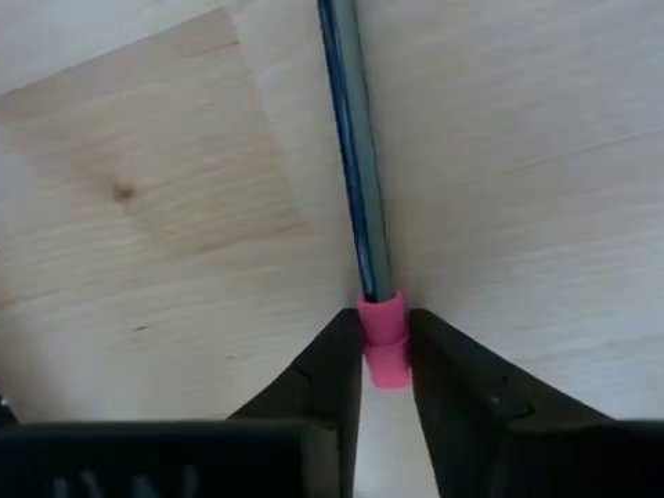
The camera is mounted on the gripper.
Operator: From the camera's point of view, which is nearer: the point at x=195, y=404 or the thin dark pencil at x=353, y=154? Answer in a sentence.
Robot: When the point at x=195, y=404 and the thin dark pencil at x=353, y=154 are compared by distance to the camera, the closer is the thin dark pencil at x=353, y=154.
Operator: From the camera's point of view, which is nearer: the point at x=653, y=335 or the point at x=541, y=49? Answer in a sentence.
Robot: When the point at x=653, y=335 and the point at x=541, y=49 are compared by distance to the camera, the closer is the point at x=541, y=49.
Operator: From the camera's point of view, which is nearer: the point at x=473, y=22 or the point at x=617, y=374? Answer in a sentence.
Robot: When the point at x=473, y=22 and the point at x=617, y=374 are compared by distance to the camera, the closer is the point at x=473, y=22.
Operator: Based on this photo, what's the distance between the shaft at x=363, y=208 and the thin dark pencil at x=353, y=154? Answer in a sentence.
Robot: The thin dark pencil at x=353, y=154 lies at a distance from the shaft at x=363, y=208 of about 0.4 inches.
